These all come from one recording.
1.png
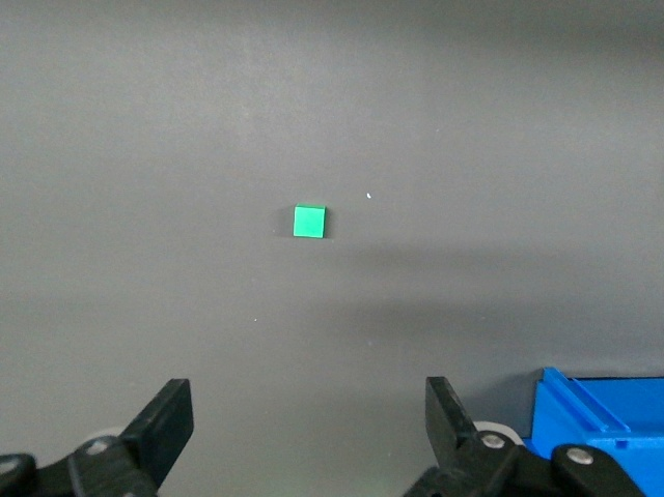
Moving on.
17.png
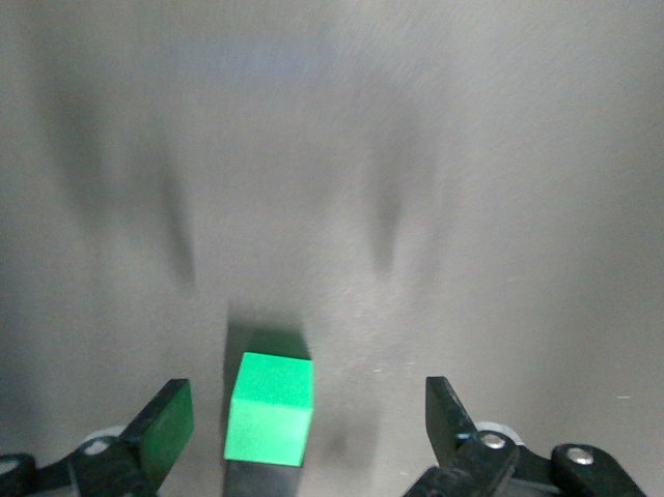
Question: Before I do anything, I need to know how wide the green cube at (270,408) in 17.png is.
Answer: approximately 3.5 cm

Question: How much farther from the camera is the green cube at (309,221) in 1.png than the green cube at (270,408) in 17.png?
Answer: 32.1 cm

